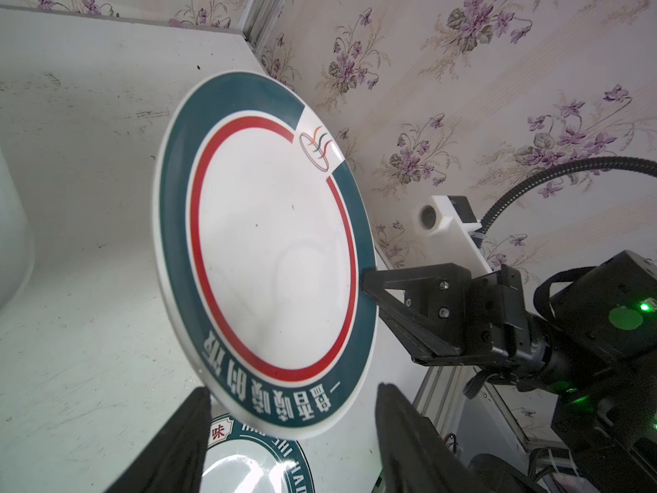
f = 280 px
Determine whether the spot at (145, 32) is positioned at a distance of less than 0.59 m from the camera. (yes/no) Yes.
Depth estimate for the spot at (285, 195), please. 171 mm.
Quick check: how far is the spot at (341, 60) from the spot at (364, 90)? 73 mm.
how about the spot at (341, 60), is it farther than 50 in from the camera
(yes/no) No.
